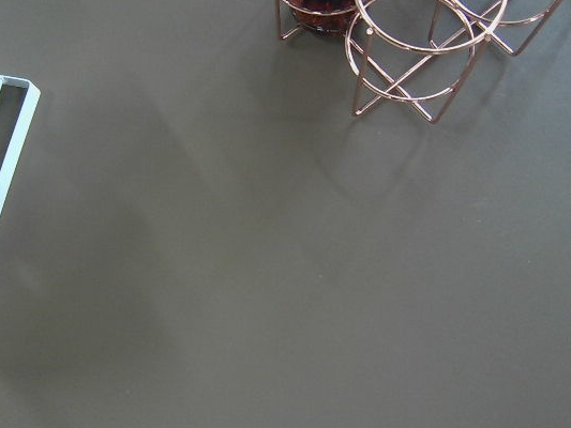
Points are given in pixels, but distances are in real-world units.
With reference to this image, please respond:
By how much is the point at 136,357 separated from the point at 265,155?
0.579 ft

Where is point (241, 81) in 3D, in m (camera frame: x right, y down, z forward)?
(-0.035, -0.107, 0.404)

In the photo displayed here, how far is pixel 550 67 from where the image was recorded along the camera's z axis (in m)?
0.397

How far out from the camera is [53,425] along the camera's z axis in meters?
0.345

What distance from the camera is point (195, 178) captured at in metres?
0.386

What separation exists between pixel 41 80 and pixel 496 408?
427 mm

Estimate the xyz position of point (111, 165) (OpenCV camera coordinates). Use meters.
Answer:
(-0.136, -0.038, 0.391)

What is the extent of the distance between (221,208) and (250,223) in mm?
25

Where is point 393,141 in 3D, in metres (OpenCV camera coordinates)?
(0.084, -0.056, 0.386)

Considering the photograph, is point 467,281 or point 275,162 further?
point 275,162

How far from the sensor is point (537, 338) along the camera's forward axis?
0.345 metres

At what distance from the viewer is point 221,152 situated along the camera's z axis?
39.0 cm

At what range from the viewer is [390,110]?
1.290 ft

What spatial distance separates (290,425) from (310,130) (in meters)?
0.218

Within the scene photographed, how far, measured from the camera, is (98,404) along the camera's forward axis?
1.139 feet

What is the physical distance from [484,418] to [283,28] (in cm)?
33.3

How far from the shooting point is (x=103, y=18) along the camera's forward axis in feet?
1.391

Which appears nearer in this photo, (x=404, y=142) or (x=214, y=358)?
(x=214, y=358)

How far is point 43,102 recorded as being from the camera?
407 mm

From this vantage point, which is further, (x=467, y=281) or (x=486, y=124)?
(x=486, y=124)

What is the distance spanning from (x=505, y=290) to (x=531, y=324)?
0.029 meters
